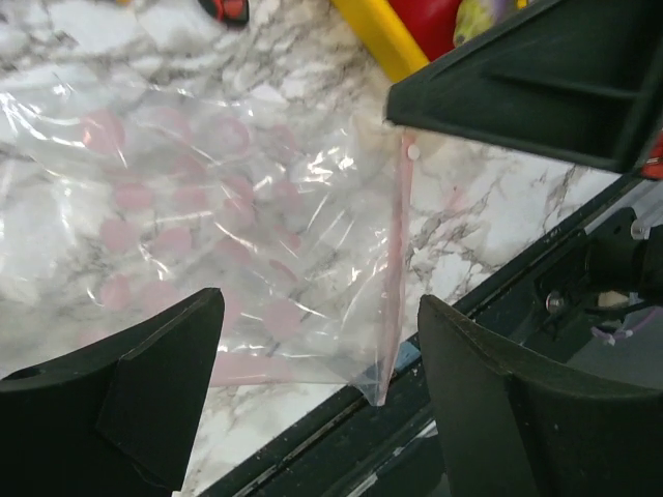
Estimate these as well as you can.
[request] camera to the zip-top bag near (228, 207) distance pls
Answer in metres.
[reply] 0.338 metres.
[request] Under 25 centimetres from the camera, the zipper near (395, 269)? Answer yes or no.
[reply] No.
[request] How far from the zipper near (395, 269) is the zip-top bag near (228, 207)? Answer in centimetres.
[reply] 17.0 centimetres.
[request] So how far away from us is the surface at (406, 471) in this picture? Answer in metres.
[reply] 0.407 metres.
